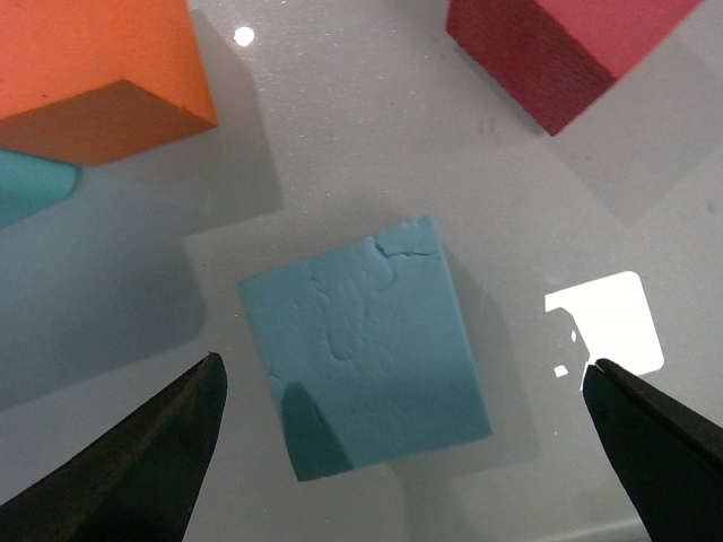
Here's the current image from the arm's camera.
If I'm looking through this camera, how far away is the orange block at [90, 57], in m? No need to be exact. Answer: 0.13 meters.
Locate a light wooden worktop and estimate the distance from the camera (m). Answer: Light wooden worktop not found.
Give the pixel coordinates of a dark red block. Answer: [565, 44]
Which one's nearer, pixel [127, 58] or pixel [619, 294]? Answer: Pixel [127, 58].
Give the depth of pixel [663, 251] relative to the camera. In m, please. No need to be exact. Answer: 0.17 meters.
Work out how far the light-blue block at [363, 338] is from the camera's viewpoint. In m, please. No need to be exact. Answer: 0.12 meters.
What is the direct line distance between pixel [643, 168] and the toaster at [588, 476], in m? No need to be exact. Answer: No toaster visible.
